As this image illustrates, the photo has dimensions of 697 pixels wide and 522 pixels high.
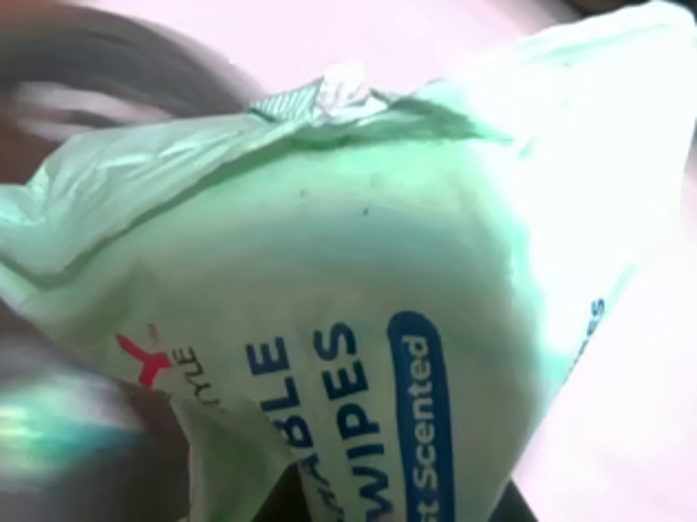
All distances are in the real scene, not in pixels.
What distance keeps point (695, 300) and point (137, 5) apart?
0.49m

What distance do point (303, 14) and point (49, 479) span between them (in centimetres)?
36.6

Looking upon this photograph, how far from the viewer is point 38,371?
0.50 metres

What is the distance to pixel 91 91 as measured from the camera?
39.8 cm

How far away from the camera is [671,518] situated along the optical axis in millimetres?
590

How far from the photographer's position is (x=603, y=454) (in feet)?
1.94

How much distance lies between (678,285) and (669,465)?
0.528ft

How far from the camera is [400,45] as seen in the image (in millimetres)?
513

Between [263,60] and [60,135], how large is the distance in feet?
0.66

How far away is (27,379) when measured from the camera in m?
0.49

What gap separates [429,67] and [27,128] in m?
0.27

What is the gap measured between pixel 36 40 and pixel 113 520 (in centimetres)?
29.7

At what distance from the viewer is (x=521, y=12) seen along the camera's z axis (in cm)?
48.2

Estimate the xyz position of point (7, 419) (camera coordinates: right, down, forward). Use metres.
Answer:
(-0.220, 0.102, 0.471)

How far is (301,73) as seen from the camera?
55.3 cm

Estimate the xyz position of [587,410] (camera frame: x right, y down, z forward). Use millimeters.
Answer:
(196, 123, 581)

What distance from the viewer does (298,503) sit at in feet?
0.26

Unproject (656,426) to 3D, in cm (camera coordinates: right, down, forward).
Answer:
(24.6, 13.2, 56.3)
